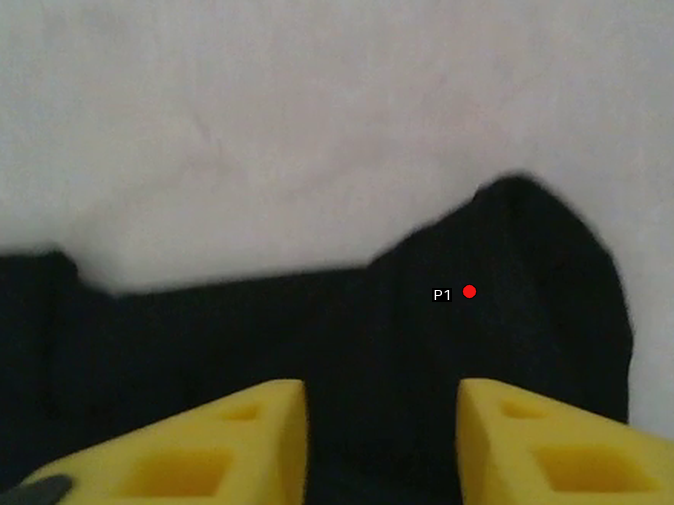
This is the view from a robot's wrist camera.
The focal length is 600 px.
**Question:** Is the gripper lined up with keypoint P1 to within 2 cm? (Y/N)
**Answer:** N

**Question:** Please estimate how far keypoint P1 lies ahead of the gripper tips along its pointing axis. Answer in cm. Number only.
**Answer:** 8.4

